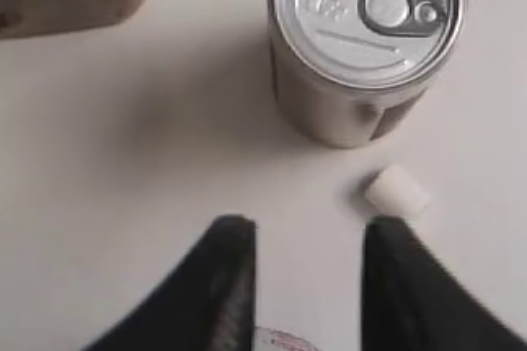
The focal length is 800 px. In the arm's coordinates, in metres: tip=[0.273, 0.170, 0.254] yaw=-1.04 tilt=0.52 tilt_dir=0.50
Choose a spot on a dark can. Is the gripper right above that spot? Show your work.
Dark can: at (366, 18)
Where the gripper would land: (281, 253)
Gap right in the image ≈ 0.027 m
Gap up in the image ≈ 0.088 m
Image right, in the arm's axes = (cos(yaw), sin(yaw)) = (cos(-1.04), sin(-1.04)) = (0.506, -0.862)
Image up, in the arm's axes = (-sin(yaw), cos(yaw)) = (0.862, 0.506)
Move = gap right · image right + gap up · image up = 0.027 · (0.506, -0.862) + 0.088 · (0.862, 0.506) = (0.090, 0.021) m
Target = tip + move = (0.273, 0.170) + (0.090, 0.021) = (0.363, 0.191) m
Length of the move = √(0.090² + 0.021²) = 0.092 m
Lined up (within 0.02 m)? 0.092 ≥ 0.02, so no
